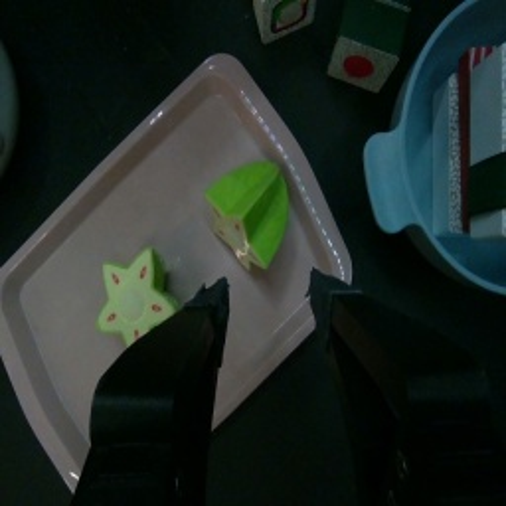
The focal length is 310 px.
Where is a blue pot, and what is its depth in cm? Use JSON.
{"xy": [386, 182], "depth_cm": 15.3}
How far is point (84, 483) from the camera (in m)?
0.07
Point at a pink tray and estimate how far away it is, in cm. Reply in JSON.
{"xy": [80, 396], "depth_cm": 20.3}
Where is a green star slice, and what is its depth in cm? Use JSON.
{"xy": [135, 297], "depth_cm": 17.4}
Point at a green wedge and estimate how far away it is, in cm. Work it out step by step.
Location: (253, 208)
Endpoints: (213, 227), (290, 207)
Apparent size = √((290 - 213)² + (227 - 207)²) = 80 px
Actual size ≈ 4.7 cm
Distance from the camera = focal length · actual size / apparent size = 310 · 4.7 / 80 = 18.2 cm
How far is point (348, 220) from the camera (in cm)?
20.1
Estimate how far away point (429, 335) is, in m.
0.09
